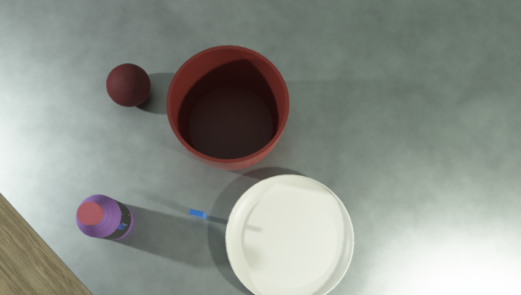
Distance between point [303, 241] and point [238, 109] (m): 0.228 m
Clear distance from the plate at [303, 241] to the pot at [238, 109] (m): 0.027 m
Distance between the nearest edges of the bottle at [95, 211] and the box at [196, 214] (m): 0.090 m
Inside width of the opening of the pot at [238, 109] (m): 0.155 m
